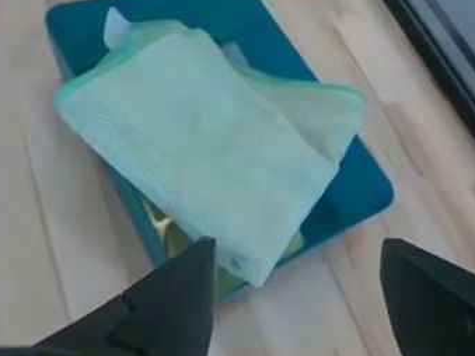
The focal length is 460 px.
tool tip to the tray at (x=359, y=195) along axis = 0.255 m
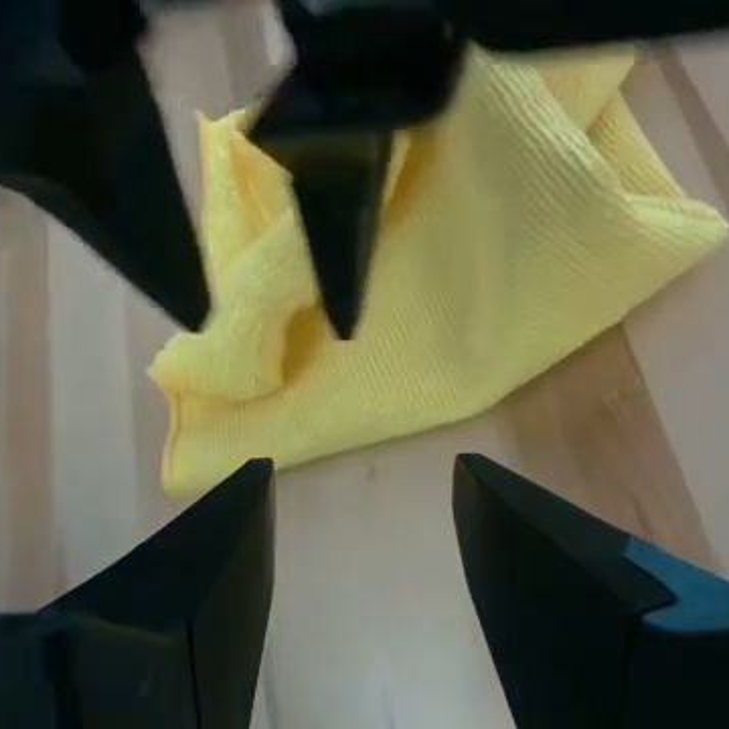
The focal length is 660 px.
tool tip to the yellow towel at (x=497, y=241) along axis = 0.079 m
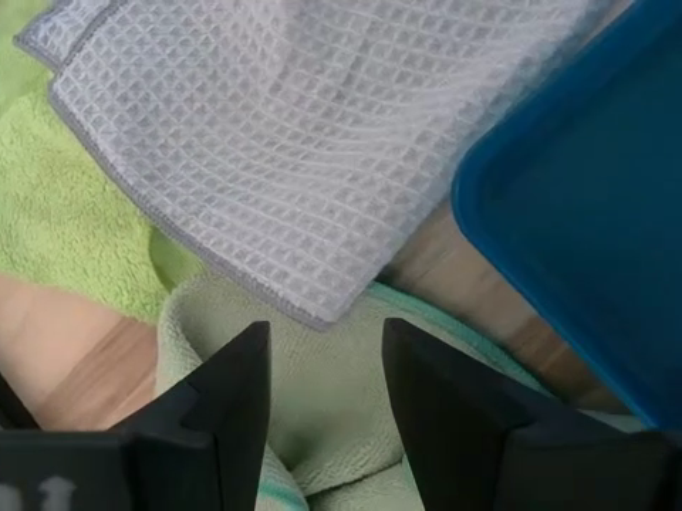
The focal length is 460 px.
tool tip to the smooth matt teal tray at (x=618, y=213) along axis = 0.071 m
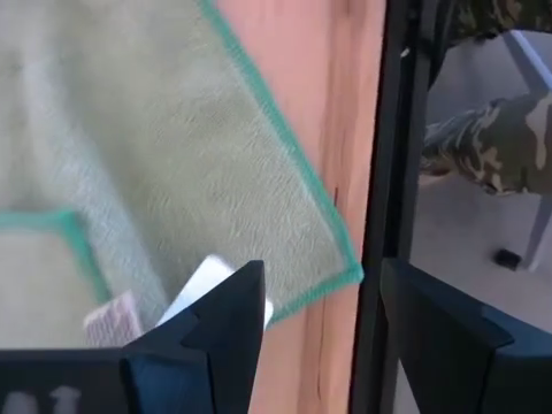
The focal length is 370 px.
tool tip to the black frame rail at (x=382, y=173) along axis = 0.063 m
